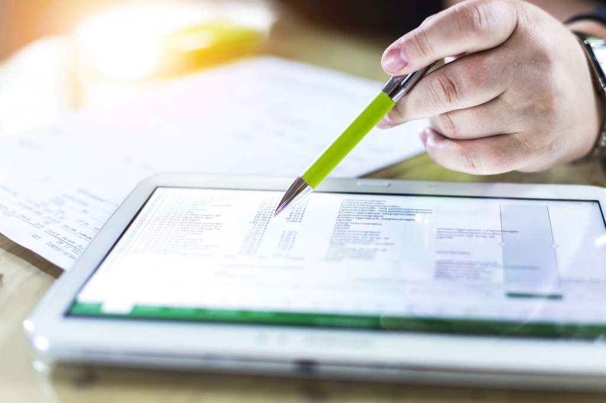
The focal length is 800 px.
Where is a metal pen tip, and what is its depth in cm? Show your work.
Location: (294, 195)
Endpoints: (273, 215), (306, 182)
Span in the image = sqrt((306 - 273)^2 + (215 - 182)^2) = 47 px
Physical span ≈ 2.2 cm
Depth = focal length * physical span / span in the image = 800 * 2.2 / 47 = 37.4 cm
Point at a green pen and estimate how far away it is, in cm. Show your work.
Location: (350, 137)
Endpoints: (273, 215), (435, 61)
Span in the image = sqrt((435 - 273)^2 + (215 - 61)^2) = 224 px
Physical span ≈ 10.6 cm
Depth = focal length * physical span / span in the image = 800 * 10.6 / 224 = 37.9 cm
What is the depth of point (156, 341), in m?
0.303
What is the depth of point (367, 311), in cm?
30.9
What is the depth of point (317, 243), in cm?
34.4
